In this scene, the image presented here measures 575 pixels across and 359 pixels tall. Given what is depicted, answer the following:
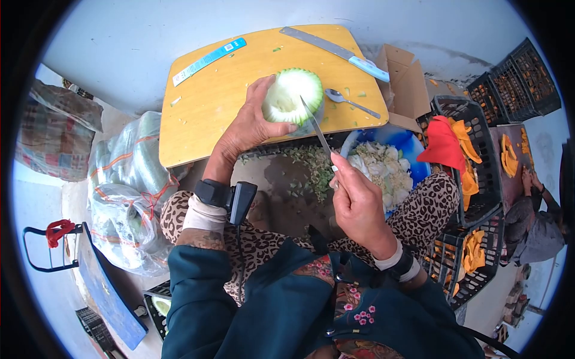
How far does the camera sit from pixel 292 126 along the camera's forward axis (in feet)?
0.888

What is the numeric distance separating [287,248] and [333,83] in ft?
1.304

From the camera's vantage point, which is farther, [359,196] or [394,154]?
[394,154]

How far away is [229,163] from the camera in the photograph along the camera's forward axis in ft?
0.881

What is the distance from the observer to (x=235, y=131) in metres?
0.258

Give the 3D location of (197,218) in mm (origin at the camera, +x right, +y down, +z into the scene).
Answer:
(-143, 50, 243)

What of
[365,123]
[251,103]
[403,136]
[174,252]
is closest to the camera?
[174,252]

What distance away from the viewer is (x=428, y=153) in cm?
51.7

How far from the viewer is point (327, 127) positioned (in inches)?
15.29

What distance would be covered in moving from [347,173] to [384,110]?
28.1cm

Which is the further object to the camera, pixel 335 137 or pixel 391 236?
pixel 335 137

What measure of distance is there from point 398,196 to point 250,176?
0.568m

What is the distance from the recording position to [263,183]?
0.677 m

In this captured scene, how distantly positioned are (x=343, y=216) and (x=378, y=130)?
49.6 centimetres

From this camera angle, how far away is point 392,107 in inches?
27.02

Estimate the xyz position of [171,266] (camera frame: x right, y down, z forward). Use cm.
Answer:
(-17.9, 11.9, 20.5)

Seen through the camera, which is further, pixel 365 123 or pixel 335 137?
pixel 335 137

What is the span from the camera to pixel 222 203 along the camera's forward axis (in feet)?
0.885

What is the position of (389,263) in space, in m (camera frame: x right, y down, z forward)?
(0.148, 0.123, 0.242)

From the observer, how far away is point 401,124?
18.44 inches

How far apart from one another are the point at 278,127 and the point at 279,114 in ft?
0.118

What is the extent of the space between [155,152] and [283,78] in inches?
18.58

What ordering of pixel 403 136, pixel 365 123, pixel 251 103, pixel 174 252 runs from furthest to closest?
pixel 403 136
pixel 365 123
pixel 251 103
pixel 174 252
